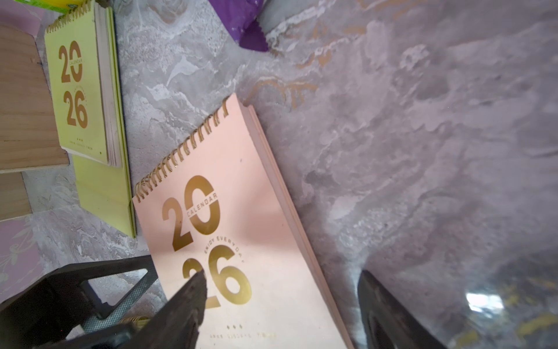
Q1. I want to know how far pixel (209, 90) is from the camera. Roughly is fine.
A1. Around 13 centimetres.

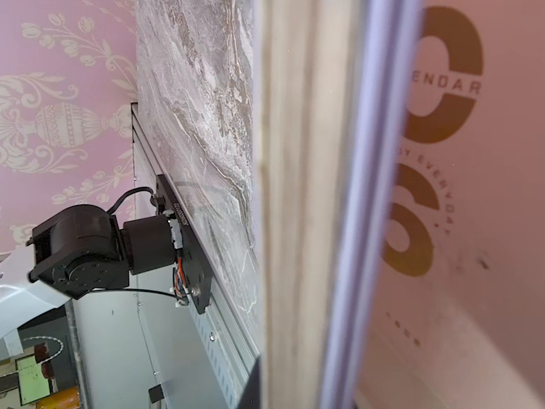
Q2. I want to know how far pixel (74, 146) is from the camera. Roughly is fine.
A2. Around 66 centimetres.

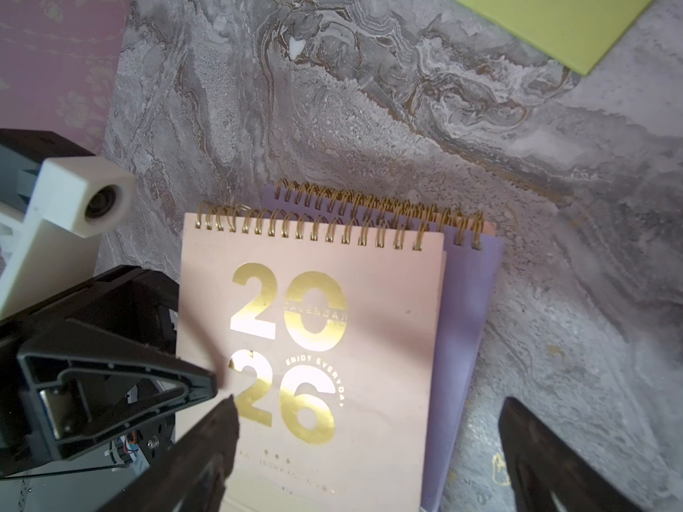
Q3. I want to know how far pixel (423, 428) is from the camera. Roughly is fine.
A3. Around 13 centimetres.

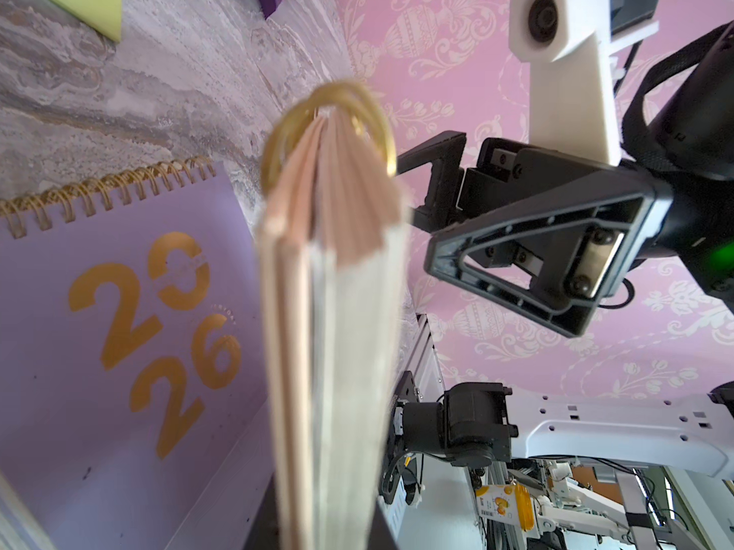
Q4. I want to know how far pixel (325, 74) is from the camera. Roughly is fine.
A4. Around 51 centimetres.

